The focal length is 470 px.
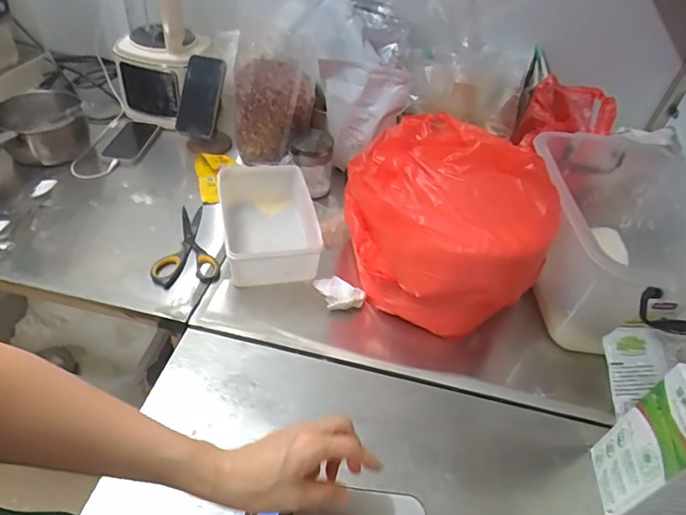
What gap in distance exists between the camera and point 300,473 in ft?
1.288

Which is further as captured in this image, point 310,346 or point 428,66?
point 428,66

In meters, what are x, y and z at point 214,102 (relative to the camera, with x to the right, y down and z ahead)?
(-0.267, -0.322, 0.970)

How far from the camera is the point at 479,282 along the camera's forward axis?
1.992 ft

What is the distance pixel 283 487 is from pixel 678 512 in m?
0.406

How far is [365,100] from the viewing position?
34.23 inches

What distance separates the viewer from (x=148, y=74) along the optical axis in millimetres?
972

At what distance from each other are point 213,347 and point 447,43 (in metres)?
0.832

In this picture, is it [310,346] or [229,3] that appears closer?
[310,346]

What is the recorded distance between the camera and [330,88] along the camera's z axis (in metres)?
0.878

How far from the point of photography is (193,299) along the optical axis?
2.291 feet

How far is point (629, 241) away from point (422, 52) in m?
0.569

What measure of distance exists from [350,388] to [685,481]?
14.30 inches

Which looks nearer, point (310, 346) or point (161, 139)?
point (310, 346)

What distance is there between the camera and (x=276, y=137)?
0.900m

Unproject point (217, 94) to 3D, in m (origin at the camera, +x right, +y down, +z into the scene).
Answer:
(-0.263, -0.340, 0.973)

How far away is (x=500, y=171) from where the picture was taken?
631 mm

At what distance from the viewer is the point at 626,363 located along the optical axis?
0.593m

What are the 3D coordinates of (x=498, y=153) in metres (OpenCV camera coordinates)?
(0.211, -0.141, 0.630)

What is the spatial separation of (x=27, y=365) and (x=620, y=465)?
59.1 cm

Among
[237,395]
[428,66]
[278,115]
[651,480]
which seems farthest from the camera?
[428,66]

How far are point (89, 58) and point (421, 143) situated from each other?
948 mm

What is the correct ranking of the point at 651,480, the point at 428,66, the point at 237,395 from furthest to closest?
the point at 428,66
the point at 237,395
the point at 651,480
